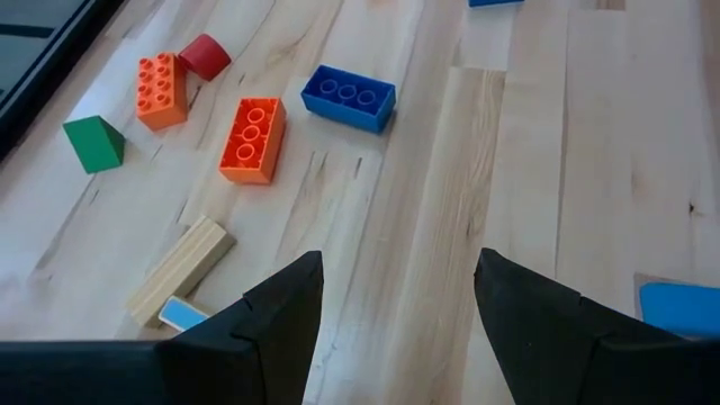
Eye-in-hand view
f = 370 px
Estimate how far from the lens the red block at (x=204, y=56) is.
A) 314 mm B) 679 mm
=> A)
Estimate how far from the lens the blue block at (x=351, y=99) is.
A) 155 mm B) 89 mm C) 52 mm D) 268 mm
=> D)
Estimate how far from the lens the orange block at (x=249, y=161) is.
A) 96 mm B) 254 mm C) 157 mm
=> B)
